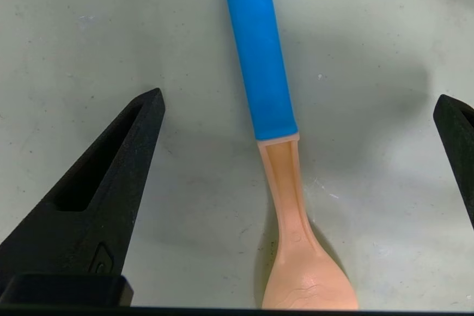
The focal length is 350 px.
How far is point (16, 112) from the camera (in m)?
0.105
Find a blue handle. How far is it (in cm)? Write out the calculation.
Pixel: (266, 77)
Edges: (234, 33), (276, 24)
Size in pixels = sqrt((276 - 234)^2 + (33 - 24)^2) = 43 px
Real size ≈ 1.2 cm
Depth = focal length * real size / size in pixels = 350 * 1.2 / 43 = 9.8 cm
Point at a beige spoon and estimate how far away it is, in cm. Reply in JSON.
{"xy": [309, 285], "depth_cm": 11.8}
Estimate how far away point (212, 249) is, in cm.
12.4
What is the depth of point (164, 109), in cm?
10.8
